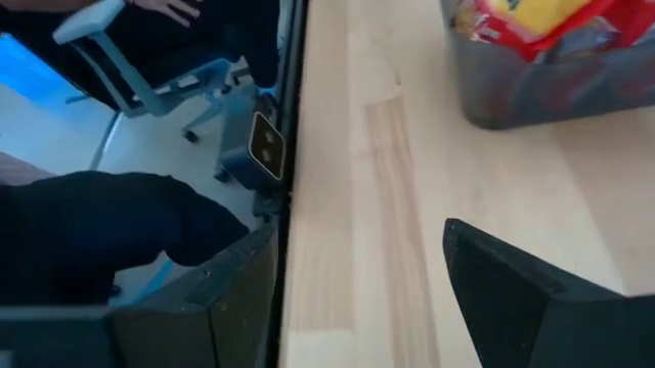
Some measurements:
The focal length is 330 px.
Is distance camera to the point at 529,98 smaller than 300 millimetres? yes
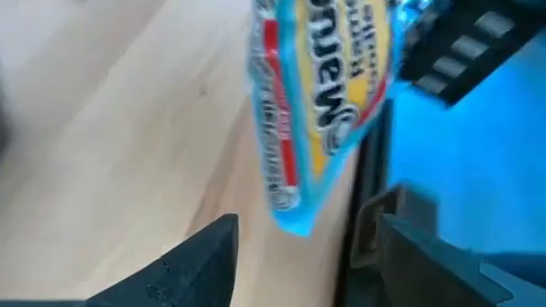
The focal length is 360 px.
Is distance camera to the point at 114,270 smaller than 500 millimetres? yes
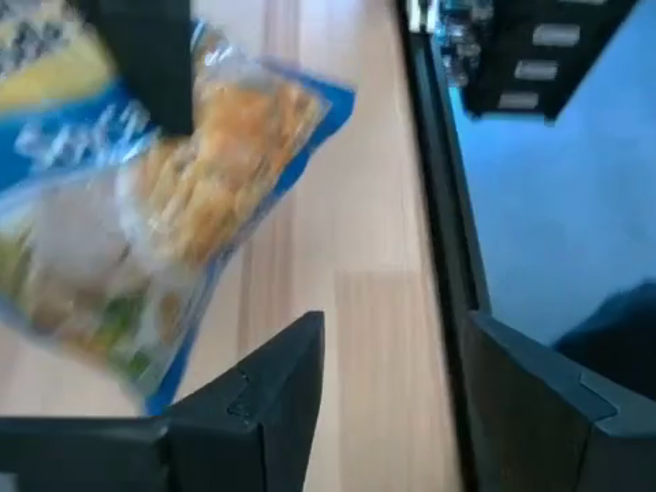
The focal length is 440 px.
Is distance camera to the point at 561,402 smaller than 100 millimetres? yes
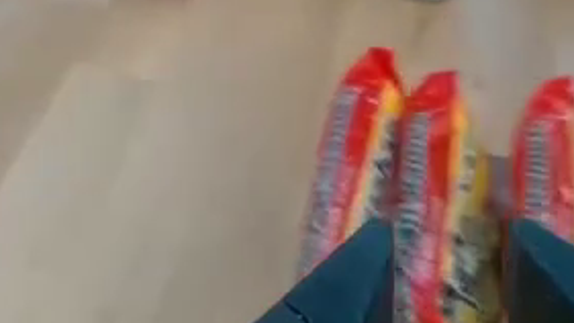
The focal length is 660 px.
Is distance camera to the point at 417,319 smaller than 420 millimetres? yes
